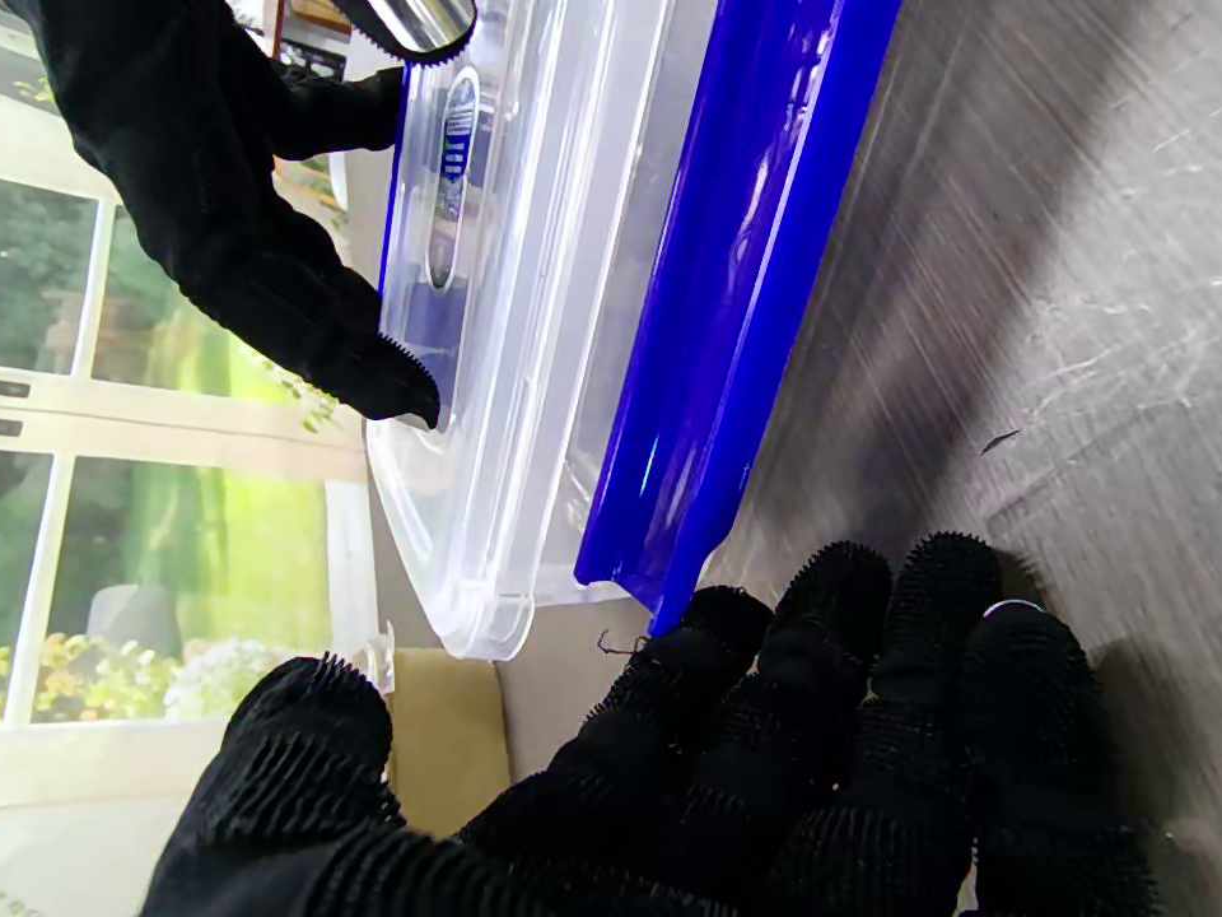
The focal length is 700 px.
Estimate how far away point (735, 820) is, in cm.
9.5
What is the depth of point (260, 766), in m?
0.079
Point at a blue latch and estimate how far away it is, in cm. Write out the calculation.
Pixel: (723, 293)
Edges: (652, 279), (802, 324)
Span in pixels = sqrt((802 - 652)**2 + (324 - 279)**2) = 157 px
Actual span ~ 2.8 cm
Distance from the camera = focal length * actual span / span in pixels = 700 * 2.8 / 157 = 12.5 cm
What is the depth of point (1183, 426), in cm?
9.8
